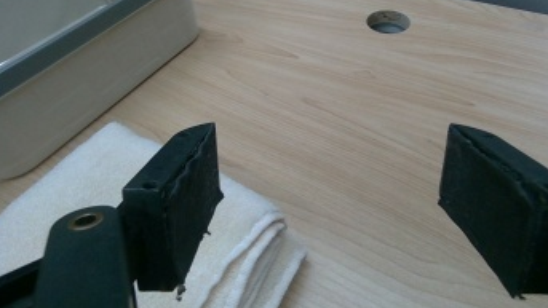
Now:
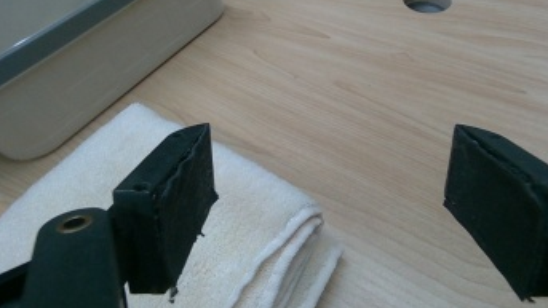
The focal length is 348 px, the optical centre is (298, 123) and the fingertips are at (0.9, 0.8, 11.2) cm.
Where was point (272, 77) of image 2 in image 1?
[244, 95]
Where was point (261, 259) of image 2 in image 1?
[228, 261]
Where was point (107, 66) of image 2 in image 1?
[86, 87]
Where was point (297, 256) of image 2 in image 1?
[262, 257]
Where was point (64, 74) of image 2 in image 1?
[44, 96]
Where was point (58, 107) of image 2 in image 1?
[37, 128]
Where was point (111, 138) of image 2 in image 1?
[89, 155]
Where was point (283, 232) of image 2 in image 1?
[248, 236]
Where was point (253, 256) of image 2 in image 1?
[221, 259]
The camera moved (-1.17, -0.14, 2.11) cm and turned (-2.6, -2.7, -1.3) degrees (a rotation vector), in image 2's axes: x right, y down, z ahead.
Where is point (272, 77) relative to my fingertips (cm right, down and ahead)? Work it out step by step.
Match in image 1: (244, 95)
Lens distortion: small
With the camera's turn undone = (244, 95) rotated by (2.6, 2.7, 1.3) degrees = (261, 78)
Parallax in x = 261 − 272 = -11 px
Pixels from centre = 261 − 298 = -37 px
Depth = (focal length × move right − pixels from centre × move ahead) / parallax = (348 × (-1.17) − (-37) × 2.11) / (-11) = (-407.16 − (-78.07)) / (-11) = -329.09 / (-11) = 29.9 cm
Right of the camera = (x − centre x) × depth / focal length = (272 − 298) × 29.9 / 348 = -2.2 cm
Down from the camera = (y − centre y) × depth / focal length = (77 − 123) × 29.9 / 348 = -4.0 cm
From the fingertips = (right, down, depth) − fingertips = (-2.2, -4.0, 29.9) − (0.9, 0.8, 11.2) = (-3.1, -4.8, 18.7) cm
Would closing now pinch that exact spot? no
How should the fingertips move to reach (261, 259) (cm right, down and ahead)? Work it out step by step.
Match in image 1: (228, 261)
Lens distortion: small
With the camera's turn undone = (228, 261) rotated by (2.6, 2.7, 1.3) degrees = (243, 241)
Parallax in x = 243 − 261 = -18 px
Pixels from centre = 243 − 298 = -55 px
Depth = (focal length × move right − pixels from centre × move ahead) / parallax = (348 × (-1.17) − (-55) × 2.11) / (-18) = (-407.16 − (-116.05)) / (-18) = -291.11 / (-18) = 16.2 cm
Right of the camera = (x − centre x) × depth / focal length = (261 − 298) × 16.2 / 348 = -1.7 cm
Down from the camera = (y − centre y) × depth / focal length = (259 − 123) × 16.2 / 348 = 6.3 cm
From the fingertips = (right, down, depth) − fingertips = (-1.7, 6.3, 16.2) − (0.9, 0.8, 11.2) = (-2.6, 5.5, 5.0) cm
Would closing now pinch that exact spot? no
